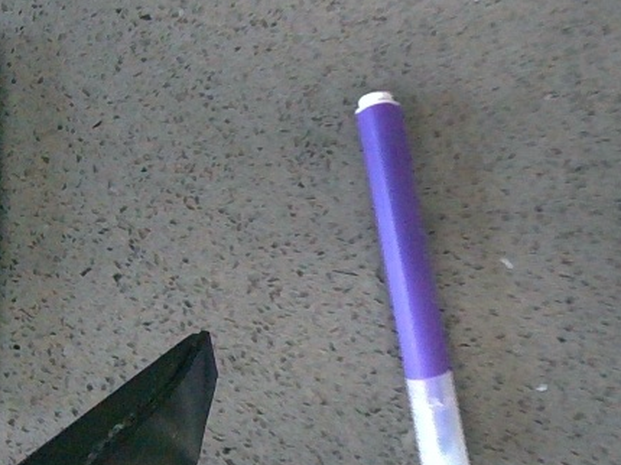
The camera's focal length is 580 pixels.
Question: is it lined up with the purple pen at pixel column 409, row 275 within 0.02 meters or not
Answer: no

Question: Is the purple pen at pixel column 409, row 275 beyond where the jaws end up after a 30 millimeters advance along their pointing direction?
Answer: yes

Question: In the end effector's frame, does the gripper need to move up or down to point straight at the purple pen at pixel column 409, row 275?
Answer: down

